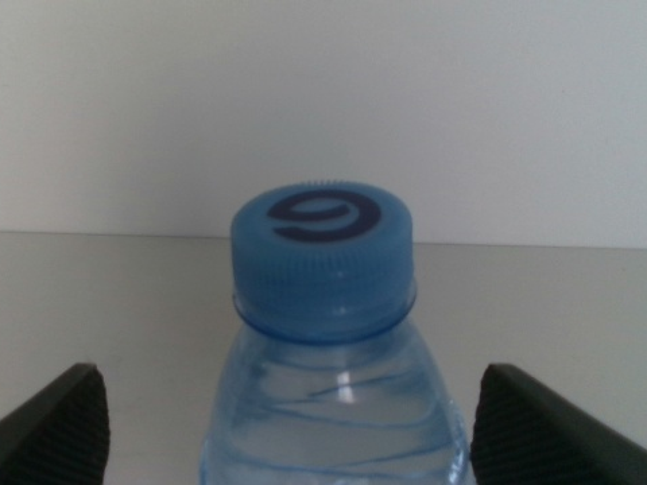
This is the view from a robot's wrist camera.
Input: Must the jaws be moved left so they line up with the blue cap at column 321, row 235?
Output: No
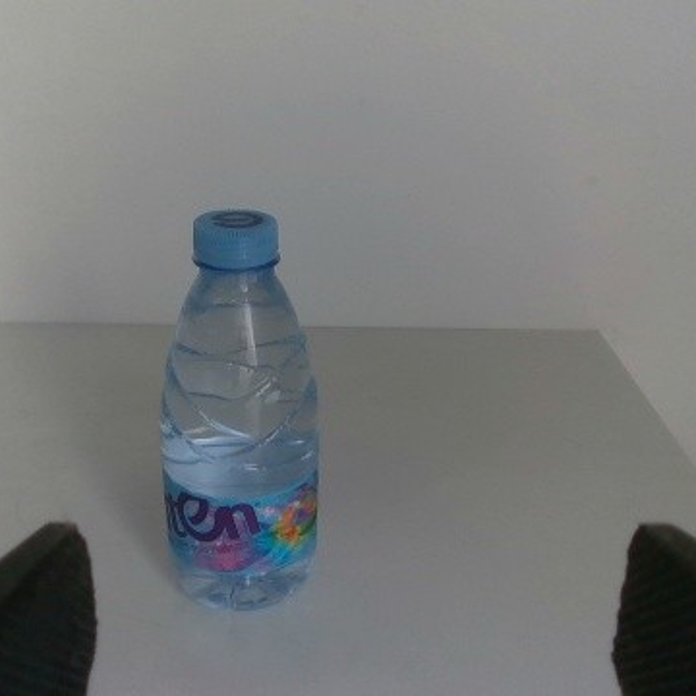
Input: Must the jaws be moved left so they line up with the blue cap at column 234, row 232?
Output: Yes
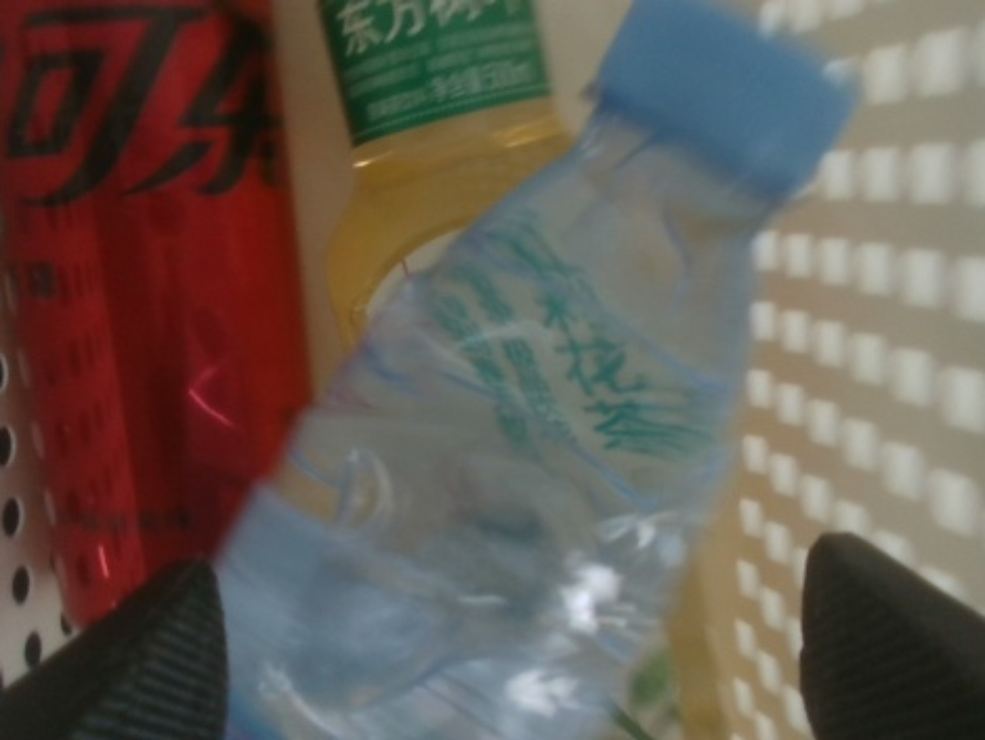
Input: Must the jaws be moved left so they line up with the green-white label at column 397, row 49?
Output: Yes
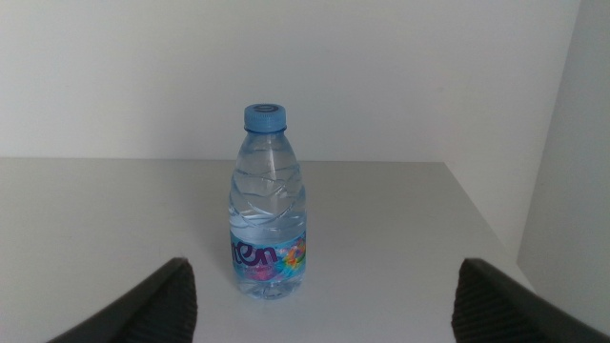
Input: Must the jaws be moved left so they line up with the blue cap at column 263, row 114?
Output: Yes
